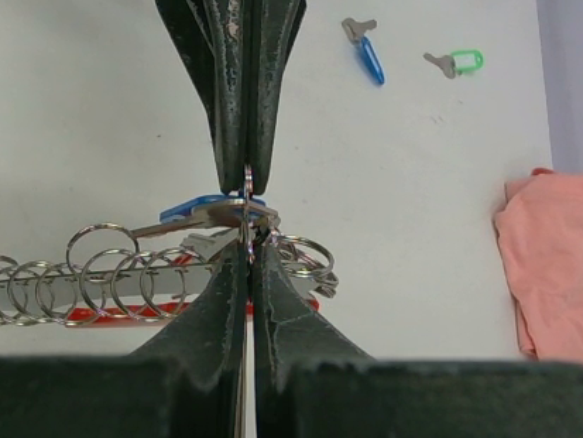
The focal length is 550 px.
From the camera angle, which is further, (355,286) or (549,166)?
(549,166)

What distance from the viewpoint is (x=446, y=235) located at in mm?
532

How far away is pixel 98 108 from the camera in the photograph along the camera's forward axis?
1.047ft

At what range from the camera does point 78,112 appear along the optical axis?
0.311 meters

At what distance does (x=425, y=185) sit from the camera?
1.723ft

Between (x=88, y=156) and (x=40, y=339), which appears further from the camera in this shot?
(x=88, y=156)

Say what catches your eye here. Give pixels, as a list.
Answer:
- blue-headed key [185,208]

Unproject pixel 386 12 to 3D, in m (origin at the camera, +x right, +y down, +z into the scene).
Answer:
(0.094, -0.206, 0.544)

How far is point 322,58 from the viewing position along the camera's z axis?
466mm

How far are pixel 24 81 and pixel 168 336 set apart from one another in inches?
10.32

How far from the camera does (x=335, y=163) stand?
448 millimetres

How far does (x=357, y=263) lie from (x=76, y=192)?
228mm

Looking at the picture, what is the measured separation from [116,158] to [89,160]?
17mm

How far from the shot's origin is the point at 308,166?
42.7 centimetres

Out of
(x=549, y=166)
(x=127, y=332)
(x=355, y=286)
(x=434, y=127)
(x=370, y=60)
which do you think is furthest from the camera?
(x=549, y=166)

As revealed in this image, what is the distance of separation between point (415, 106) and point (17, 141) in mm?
378

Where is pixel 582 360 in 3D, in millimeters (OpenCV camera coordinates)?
(296, 144, 583)

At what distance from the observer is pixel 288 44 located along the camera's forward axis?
0.447 feet
